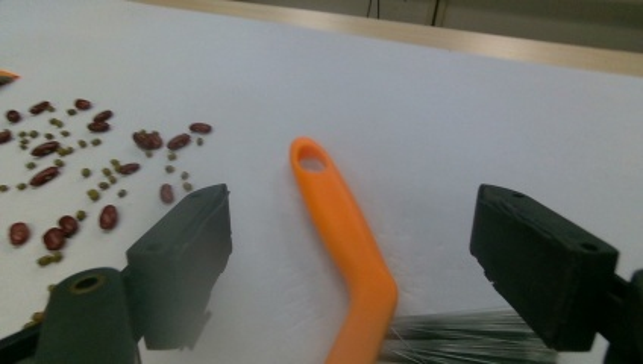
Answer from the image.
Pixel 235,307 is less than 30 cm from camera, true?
yes
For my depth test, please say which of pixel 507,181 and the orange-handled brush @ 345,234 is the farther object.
pixel 507,181
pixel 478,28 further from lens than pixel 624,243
yes
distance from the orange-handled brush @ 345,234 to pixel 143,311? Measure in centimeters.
10
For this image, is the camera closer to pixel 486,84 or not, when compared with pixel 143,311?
no
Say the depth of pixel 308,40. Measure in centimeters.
33
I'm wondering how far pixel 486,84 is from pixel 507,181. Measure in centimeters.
11
